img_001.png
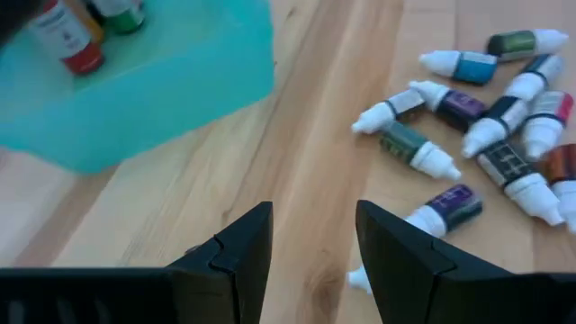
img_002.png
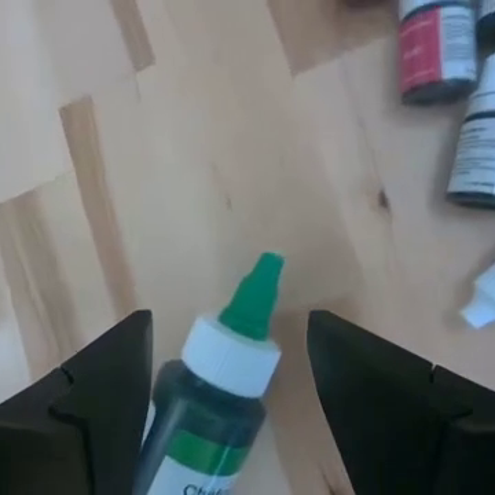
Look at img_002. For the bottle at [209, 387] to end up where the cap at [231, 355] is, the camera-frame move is 0.01 metres right, 0.01 metres up and 0.00 metres back.
